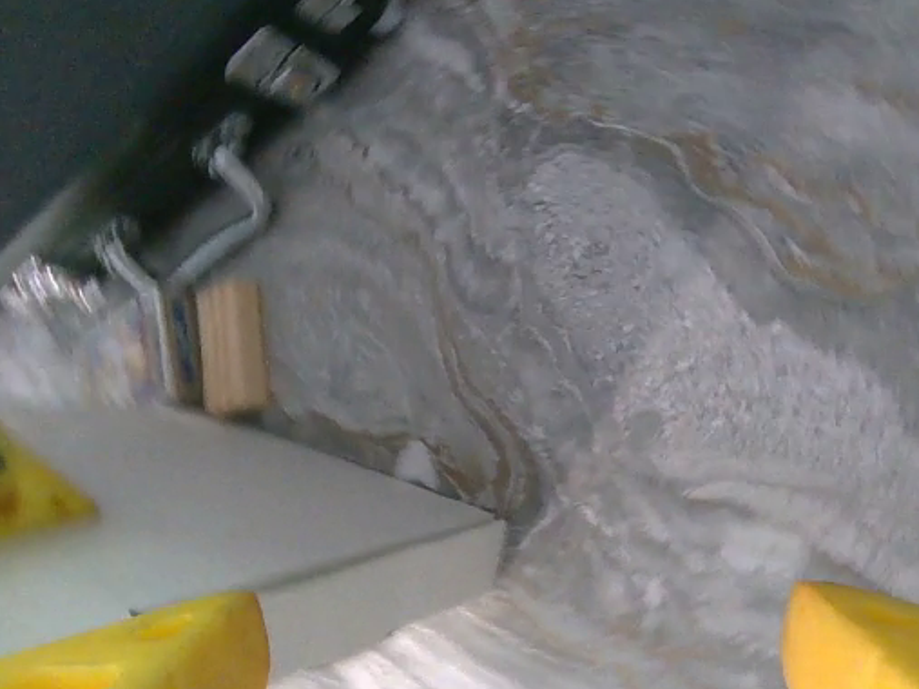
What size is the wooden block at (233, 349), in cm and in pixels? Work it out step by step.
Actual size ≈ 6.3 cm
Edges: (229, 280), (238, 413)
Size in pixels = √((238 - 229)² + (413 - 280)²) = 133 px
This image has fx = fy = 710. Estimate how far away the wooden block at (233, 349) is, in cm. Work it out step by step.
Depth = focal length · actual size / size in pixels = 710 · 6.3 / 133 = 33.6 cm
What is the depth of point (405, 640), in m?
0.273
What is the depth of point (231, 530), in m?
0.202
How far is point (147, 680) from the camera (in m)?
0.069
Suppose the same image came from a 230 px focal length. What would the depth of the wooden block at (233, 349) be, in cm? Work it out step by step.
Depth = focal length · actual size / size in pixels = 230 · 6.3 / 133 = 10.9 cm
